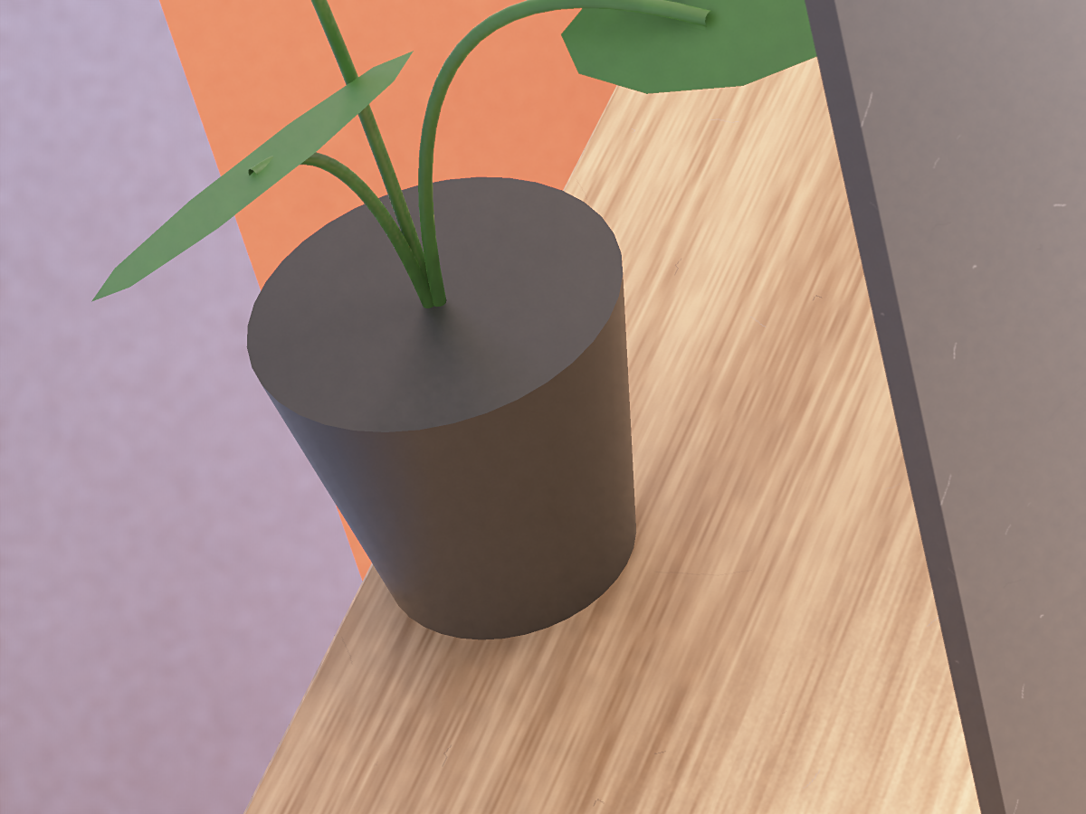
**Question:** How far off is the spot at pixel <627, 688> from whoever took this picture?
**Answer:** 110.1 centimetres, roughly.

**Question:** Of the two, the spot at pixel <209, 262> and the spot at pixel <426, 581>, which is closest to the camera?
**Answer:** The spot at pixel <426, 581> is in front.

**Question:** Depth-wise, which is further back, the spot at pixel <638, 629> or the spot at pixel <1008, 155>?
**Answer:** The spot at pixel <638, 629>, it's more distant.

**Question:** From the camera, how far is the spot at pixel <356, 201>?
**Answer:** Maybe 256.1 centimetres.

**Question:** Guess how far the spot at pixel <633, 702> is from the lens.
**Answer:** Roughly 109.7 centimetres.

